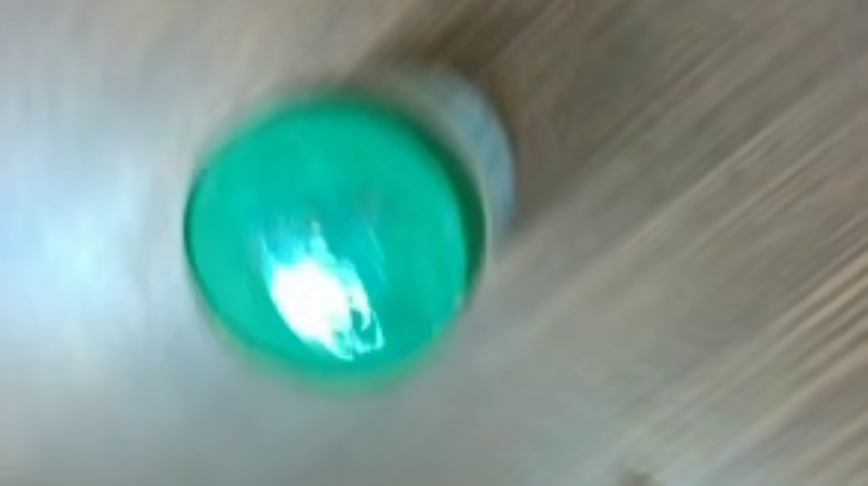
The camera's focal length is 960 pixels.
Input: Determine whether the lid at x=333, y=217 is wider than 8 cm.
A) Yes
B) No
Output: B
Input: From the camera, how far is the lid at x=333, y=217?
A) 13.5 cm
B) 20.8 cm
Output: B
